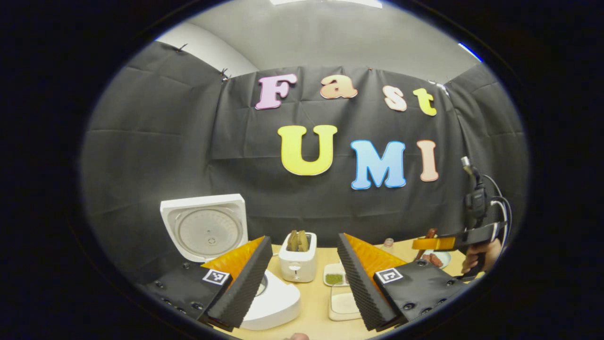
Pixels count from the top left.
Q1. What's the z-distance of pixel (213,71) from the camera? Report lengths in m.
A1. approx. 0.793m

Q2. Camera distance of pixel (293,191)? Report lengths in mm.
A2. approx. 876mm

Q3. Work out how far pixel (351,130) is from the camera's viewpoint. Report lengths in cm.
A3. approx. 84.5cm

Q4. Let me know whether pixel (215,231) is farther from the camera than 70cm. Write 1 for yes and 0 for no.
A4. 0

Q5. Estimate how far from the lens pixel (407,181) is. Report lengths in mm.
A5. approx. 782mm

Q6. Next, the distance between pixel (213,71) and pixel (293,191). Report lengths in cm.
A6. approx. 126.4cm

